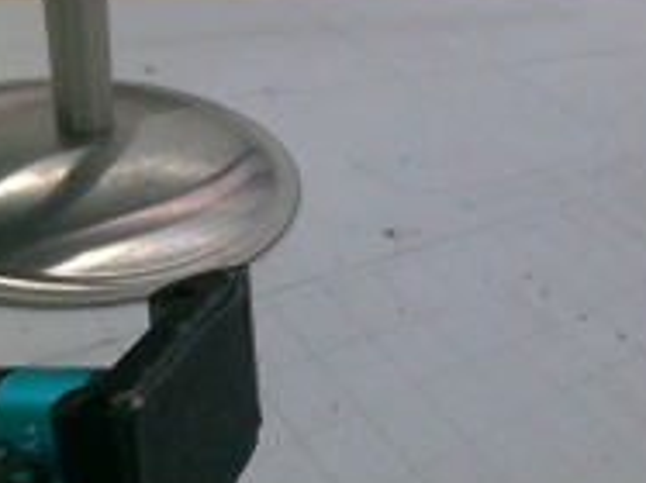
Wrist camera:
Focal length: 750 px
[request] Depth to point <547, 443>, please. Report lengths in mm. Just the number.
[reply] 200
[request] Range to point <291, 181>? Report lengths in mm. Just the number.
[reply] 295
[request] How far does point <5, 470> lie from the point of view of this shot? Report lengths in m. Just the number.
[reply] 0.068
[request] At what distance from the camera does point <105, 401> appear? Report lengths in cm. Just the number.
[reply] 6.9
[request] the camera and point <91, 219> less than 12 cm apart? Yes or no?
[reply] no
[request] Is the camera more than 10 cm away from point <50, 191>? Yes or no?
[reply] yes
